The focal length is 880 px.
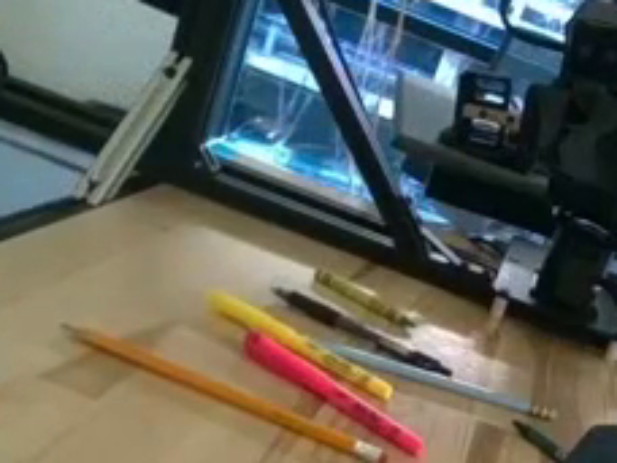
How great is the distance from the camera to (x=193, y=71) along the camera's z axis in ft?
2.589

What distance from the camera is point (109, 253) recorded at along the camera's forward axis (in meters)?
0.642

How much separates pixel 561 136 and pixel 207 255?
27.5 cm

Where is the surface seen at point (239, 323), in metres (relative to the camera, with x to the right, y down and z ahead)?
(-0.041, 0.059, 0.589)

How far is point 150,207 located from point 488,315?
282mm

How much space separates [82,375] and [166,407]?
4.6cm

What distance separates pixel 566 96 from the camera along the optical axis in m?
0.587

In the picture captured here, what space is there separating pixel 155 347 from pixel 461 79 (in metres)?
0.275

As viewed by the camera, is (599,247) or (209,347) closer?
(209,347)

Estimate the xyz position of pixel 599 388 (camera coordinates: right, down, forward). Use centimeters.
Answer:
(22.1, 12.0, 64.9)

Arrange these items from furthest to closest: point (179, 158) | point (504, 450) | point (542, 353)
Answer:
1. point (179, 158)
2. point (542, 353)
3. point (504, 450)

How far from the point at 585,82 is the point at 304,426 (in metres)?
0.298

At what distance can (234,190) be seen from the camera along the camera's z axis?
80.5 cm

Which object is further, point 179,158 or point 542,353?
point 179,158

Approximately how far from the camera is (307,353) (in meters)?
0.567

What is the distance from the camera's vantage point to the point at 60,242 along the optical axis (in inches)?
24.99

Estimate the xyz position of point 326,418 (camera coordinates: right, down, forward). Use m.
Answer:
(0.010, 0.105, 0.504)

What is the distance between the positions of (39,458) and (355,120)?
17.08 inches

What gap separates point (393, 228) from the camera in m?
0.779

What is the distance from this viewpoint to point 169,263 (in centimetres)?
64.9

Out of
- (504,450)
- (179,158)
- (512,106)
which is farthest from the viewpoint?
(179,158)

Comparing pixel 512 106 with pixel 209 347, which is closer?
pixel 209 347

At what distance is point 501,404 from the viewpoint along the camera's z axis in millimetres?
578
